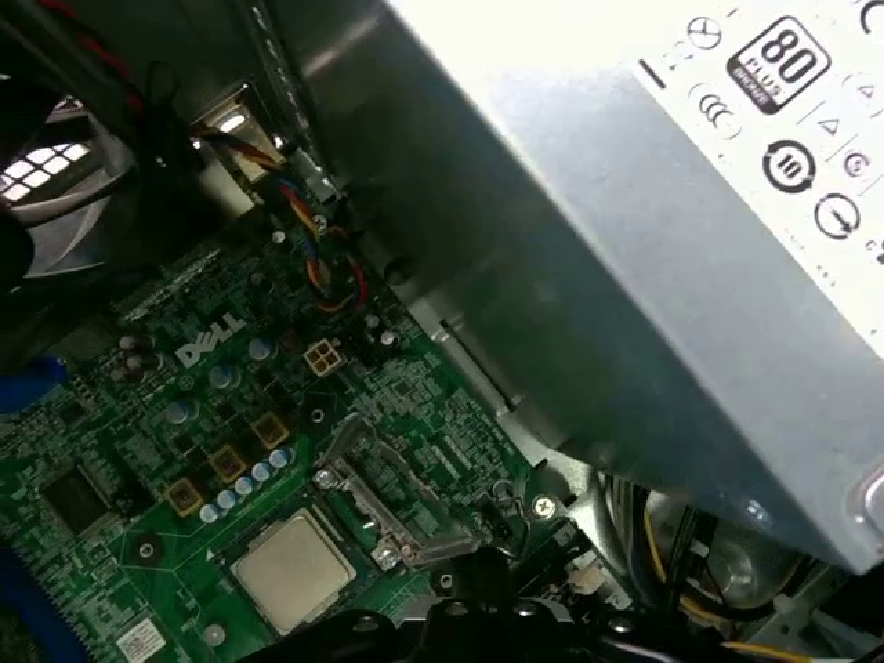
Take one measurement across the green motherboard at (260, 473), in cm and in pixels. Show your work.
Physical size ~ 15.9 cm
Edge pixels: (65, 615), (437, 346)
Size in pixels = sqrt((437 - 65)**2 + (615 - 346)**2) = 459 px
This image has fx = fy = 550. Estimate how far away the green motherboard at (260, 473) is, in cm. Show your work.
Depth = focal length * physical size / size in pixels = 550 * 15.9 / 459 = 19.1 cm
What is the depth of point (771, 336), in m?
0.064
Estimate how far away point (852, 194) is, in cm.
6.6
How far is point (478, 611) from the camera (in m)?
0.105
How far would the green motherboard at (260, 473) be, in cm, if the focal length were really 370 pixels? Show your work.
Depth = focal length * physical size / size in pixels = 370 * 15.9 / 459 = 12.8 cm
